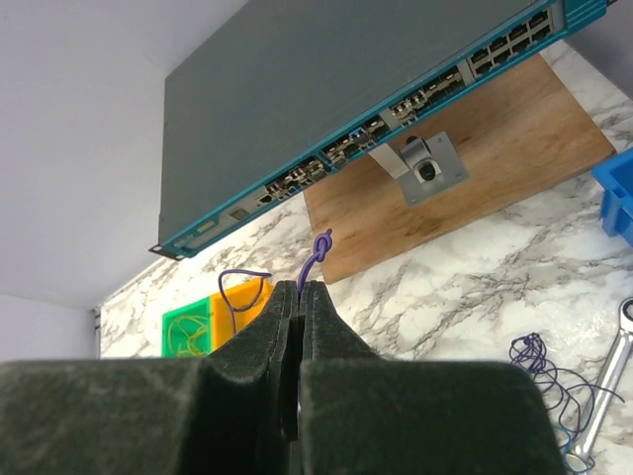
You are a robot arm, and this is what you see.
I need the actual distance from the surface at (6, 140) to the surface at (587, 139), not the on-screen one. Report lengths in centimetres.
Just about 82.7 centimetres.
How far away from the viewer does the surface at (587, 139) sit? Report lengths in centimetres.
It's about 50.9 centimetres away.
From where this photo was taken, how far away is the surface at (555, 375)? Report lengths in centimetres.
44.8 centimetres or so.
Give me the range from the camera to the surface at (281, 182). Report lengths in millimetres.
Around 367 millimetres.
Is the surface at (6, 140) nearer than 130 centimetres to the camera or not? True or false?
true
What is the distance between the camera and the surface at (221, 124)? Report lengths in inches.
About 17.2 inches.
